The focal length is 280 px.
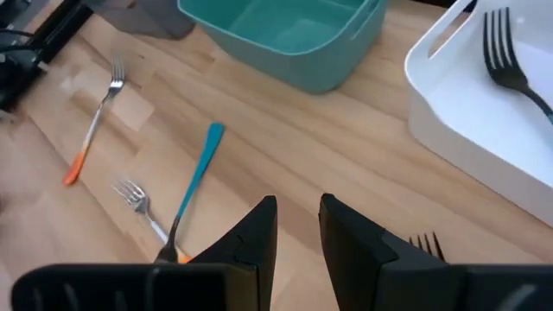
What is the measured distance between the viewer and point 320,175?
25.9 cm

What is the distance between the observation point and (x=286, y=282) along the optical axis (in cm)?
23.4

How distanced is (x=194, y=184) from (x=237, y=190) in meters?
0.050

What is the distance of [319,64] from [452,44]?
0.346ft

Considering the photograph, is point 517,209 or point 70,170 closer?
point 517,209

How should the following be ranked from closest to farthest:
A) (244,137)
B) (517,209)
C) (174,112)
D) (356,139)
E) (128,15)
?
(517,209) → (356,139) → (244,137) → (174,112) → (128,15)

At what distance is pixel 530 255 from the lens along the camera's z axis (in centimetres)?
18.8

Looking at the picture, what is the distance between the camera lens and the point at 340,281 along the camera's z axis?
8.6 cm

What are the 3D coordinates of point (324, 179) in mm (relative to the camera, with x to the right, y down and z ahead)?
(46, 21, 257)

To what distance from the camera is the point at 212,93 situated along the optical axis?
0.344 meters

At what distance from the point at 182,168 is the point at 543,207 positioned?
309 millimetres

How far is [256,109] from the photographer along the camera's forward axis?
0.313 m

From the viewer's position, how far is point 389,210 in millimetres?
228

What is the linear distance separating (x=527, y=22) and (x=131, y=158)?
0.418 meters

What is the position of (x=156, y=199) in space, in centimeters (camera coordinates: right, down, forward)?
(-13.1, 4.7, 31.2)

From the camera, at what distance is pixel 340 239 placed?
0.084 meters

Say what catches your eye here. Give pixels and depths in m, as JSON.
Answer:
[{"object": "dark-looking fork", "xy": [510, 64], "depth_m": 0.228}, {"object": "white bin", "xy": [449, 103], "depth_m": 0.240}]

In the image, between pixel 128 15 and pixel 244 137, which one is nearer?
pixel 244 137
